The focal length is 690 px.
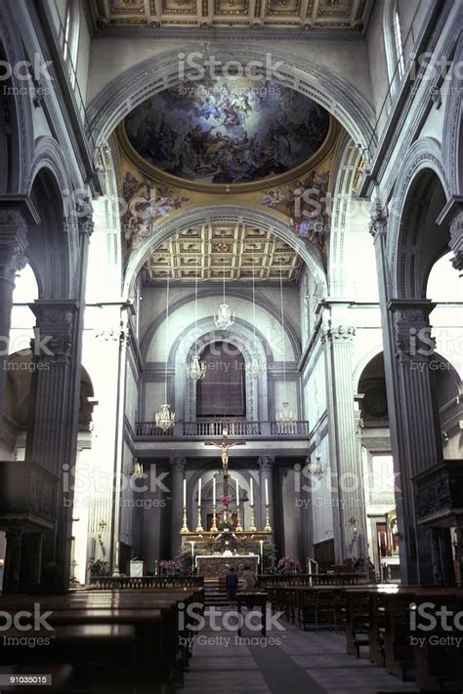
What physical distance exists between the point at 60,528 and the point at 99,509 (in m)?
7.15

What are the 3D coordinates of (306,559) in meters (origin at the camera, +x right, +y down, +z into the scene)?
(2.66, 7.58, 24.61)

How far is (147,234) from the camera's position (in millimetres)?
21188

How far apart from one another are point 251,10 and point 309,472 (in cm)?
1567

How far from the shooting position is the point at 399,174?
1287cm

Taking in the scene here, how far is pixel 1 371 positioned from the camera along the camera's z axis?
29.5ft

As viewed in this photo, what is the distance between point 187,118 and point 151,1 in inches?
185

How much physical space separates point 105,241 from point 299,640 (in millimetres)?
13917

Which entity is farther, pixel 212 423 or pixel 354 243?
pixel 212 423

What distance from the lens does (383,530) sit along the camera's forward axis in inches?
959

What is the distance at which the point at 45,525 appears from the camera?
10.9 meters

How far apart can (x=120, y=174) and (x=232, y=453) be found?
10.8 meters

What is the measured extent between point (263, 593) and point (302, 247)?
13.1 metres

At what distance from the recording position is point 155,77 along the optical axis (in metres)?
15.2

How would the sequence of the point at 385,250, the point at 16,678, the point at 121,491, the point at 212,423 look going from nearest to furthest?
the point at 16,678, the point at 385,250, the point at 121,491, the point at 212,423

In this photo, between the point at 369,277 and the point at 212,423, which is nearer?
the point at 369,277

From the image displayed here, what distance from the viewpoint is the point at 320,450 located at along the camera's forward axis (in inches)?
894

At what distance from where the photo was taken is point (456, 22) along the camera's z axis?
980 cm

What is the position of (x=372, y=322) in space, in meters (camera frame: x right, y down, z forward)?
(4.27, -0.74, 20.91)

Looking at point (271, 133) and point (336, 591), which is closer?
point (336, 591)

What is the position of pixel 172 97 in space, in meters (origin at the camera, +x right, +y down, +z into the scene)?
(-1.62, -6.85, 18.94)

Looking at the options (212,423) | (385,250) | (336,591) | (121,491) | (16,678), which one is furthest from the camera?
(212,423)

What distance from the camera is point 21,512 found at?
9.86m
